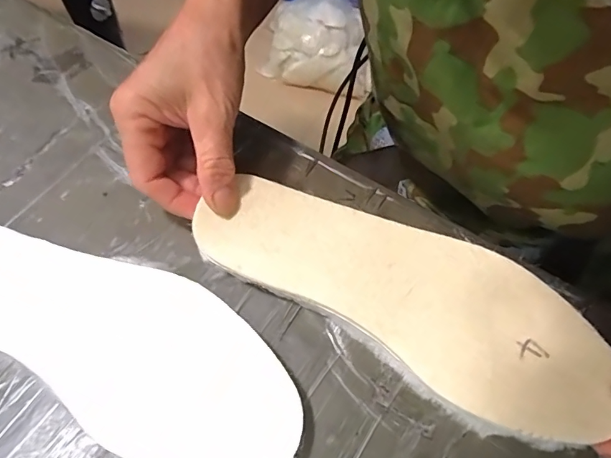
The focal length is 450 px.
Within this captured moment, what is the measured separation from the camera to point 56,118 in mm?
333

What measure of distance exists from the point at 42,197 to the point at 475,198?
0.932ft

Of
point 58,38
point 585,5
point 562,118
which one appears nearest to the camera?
point 585,5

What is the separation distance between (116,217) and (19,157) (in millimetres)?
84

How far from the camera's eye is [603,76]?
178 mm

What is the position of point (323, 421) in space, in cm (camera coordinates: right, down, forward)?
(1.0, 10.5, 23.3)

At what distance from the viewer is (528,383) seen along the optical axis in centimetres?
22.6

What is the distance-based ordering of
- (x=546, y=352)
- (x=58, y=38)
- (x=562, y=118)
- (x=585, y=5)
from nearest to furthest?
(x=585, y=5) < (x=562, y=118) < (x=546, y=352) < (x=58, y=38)

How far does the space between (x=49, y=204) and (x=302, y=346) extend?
191 mm

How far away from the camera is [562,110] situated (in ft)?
0.67

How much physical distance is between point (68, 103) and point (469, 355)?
1.066 feet

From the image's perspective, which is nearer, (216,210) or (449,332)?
(449,332)

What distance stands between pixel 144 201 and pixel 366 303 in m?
0.16

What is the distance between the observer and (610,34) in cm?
16.7

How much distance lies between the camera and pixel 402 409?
9.37 inches

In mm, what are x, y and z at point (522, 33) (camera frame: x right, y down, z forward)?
(84, -75, 183)

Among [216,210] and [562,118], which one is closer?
[562,118]

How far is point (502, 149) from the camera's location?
0.23m

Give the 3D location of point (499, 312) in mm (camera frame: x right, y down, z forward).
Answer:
(108, 47, 245)

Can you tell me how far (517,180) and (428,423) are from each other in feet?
0.45

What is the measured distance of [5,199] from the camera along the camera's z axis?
0.974 ft

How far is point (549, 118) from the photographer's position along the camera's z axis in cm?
20.9

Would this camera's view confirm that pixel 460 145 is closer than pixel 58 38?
Yes
